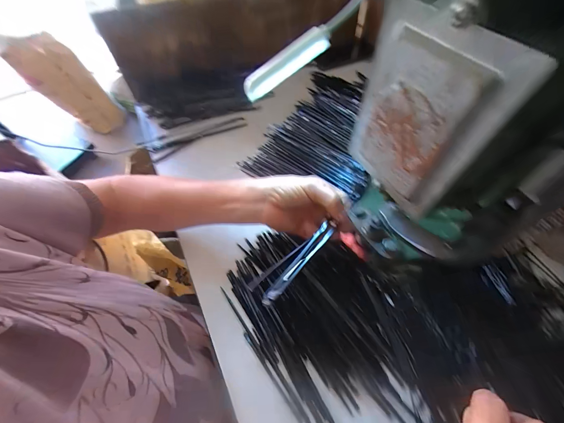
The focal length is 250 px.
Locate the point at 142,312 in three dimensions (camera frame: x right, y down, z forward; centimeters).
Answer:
(-12.3, 8.9, 21.9)

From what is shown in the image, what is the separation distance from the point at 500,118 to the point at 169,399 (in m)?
0.29

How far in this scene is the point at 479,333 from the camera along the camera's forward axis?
26.0 cm

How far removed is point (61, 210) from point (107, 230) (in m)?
0.09

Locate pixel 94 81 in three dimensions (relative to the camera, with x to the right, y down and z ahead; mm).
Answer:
(-1069, -741, 1409)

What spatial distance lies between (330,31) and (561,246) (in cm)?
39.5

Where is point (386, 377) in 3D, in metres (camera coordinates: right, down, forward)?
(0.109, 0.172, 0.257)

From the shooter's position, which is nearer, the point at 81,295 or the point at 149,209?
the point at 81,295

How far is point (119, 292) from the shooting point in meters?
0.21

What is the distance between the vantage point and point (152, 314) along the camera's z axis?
22.6 cm

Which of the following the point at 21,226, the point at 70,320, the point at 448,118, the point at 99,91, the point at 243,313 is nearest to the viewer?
the point at 448,118

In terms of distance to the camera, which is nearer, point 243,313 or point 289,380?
point 289,380

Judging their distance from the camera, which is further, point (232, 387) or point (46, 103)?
point (46, 103)

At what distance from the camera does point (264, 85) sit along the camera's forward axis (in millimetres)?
227

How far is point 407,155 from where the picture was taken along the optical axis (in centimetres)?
16.7

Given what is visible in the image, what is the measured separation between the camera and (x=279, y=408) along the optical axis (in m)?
0.25

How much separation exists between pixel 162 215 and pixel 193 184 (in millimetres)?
57

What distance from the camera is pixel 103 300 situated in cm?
19.8

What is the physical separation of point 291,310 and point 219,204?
147 millimetres

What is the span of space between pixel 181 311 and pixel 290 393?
14.5 cm

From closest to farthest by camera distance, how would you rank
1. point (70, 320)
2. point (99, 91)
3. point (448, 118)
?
point (448, 118), point (70, 320), point (99, 91)

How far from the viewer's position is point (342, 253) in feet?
1.09

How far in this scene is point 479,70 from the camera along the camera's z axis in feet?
0.37
